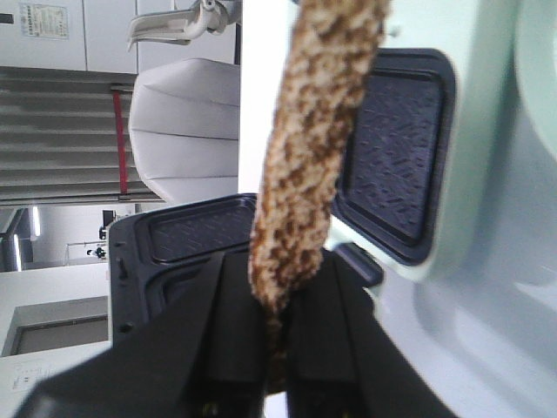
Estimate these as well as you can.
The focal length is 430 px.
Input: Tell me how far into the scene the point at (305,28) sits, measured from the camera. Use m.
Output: 0.075 m.
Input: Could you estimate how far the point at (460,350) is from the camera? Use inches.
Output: 12.7 in.
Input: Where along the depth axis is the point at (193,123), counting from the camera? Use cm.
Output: 132.4 cm.
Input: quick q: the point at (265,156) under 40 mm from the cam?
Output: No.
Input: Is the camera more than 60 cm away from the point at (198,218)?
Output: No.
